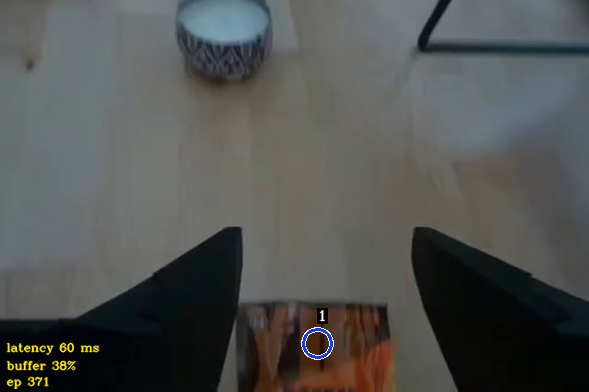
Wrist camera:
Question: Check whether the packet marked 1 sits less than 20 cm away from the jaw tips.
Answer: Yes.

